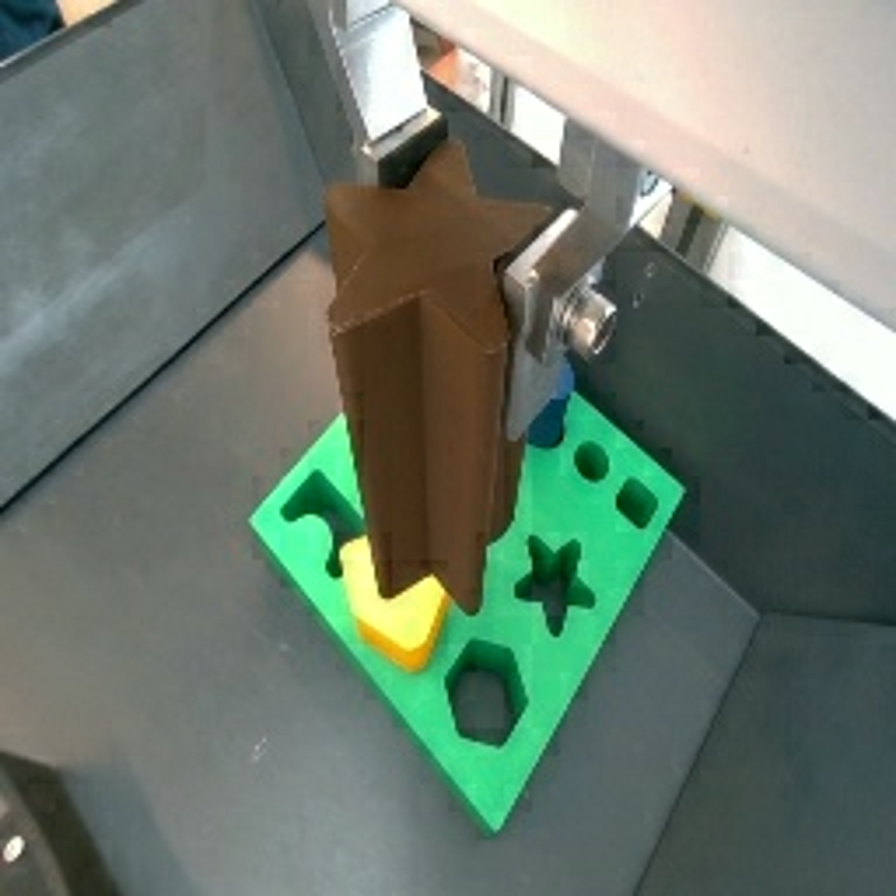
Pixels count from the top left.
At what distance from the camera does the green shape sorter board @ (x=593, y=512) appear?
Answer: 402 mm
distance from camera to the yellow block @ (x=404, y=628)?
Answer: 315 mm
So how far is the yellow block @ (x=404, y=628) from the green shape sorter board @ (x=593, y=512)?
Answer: 165 mm
